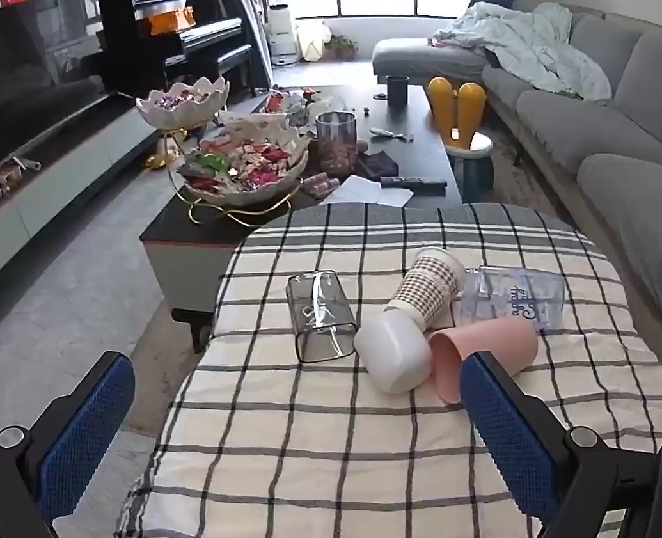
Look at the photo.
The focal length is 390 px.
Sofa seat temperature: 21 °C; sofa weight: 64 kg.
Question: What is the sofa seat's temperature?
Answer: The sofa seat's temperature is 21 °C.

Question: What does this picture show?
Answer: A living room seen from a gripper's camera, with several cups lying on a checked cloth in front of a cluttered coffee table and a grey sofa.

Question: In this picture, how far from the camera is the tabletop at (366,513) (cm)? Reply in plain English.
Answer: From the look of it, the tabletop at (366,513) is 29.5 centimetres from the camera.

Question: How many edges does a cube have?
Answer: Twelve edges

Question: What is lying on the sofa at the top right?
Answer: It is a crumpled pale green blanket.

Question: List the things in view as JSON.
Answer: ["cups", "checked cloth", "coffee table", "tiered dish of sweets", "sofa", "crumpled blanket", "yellow and white stool", "gripper fingers"]

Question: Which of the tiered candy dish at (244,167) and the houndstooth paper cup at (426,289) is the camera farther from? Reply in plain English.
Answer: Between the tiered candy dish at (244,167) and the houndstooth paper cup at (426,289), the object deeper in the scene is the tiered candy dish.

